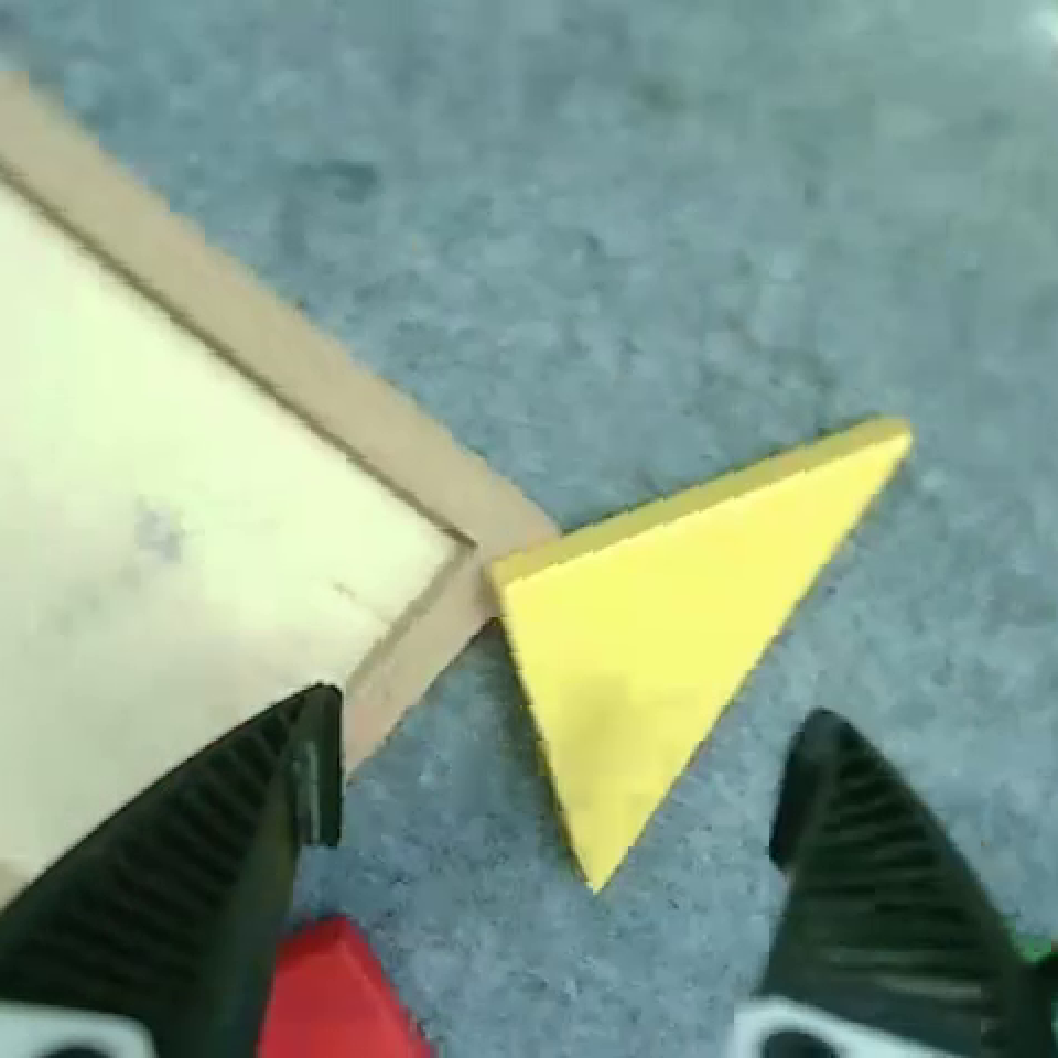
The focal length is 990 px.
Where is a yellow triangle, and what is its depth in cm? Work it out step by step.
Location: (642, 616)
Endpoints: (575, 534), (755, 660)
Size in the image = √((755 - 575)² + (660 - 534)²) = 220 px
True size ≈ 3.6 cm
Distance = focal length · true size / size in the image = 990 · 3.6 / 220 = 16.2 cm
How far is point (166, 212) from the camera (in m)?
0.142
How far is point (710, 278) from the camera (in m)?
0.153
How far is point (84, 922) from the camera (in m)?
0.085
